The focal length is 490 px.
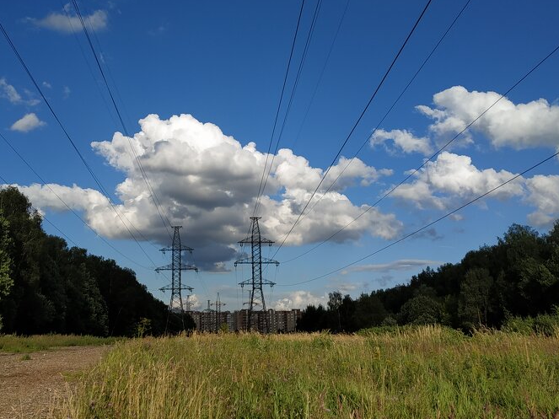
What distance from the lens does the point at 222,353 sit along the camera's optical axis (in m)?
12.1

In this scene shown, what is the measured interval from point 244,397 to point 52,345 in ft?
70.8

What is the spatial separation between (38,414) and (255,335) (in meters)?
13.4

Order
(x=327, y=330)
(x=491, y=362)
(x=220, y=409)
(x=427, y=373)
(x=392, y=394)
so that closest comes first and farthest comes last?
(x=220, y=409) → (x=392, y=394) → (x=427, y=373) → (x=491, y=362) → (x=327, y=330)

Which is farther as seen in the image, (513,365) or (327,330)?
(327,330)

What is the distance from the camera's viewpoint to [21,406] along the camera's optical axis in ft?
23.3

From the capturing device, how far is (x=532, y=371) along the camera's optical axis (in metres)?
9.30

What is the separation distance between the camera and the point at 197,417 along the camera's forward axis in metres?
5.02

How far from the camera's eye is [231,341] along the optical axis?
16.3 m

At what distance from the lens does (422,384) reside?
7767 millimetres

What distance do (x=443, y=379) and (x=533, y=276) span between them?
7095 cm

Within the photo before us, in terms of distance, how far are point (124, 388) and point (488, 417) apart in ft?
13.1

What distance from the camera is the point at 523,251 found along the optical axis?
268ft

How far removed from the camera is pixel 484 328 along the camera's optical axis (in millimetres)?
17514

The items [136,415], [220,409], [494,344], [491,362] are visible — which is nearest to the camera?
[136,415]

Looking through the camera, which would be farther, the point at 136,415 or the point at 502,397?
the point at 502,397

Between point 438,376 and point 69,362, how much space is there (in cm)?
1059

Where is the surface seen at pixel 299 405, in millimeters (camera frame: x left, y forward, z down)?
(-215, 6142, 2379)

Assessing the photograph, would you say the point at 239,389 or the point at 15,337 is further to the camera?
the point at 15,337

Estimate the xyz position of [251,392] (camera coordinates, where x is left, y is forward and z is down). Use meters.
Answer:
(0.43, 7.09, 2.60)

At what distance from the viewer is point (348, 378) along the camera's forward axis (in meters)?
8.71

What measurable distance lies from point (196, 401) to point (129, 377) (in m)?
1.23

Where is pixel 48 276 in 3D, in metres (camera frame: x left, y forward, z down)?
(28.66, 58.11, 8.39)
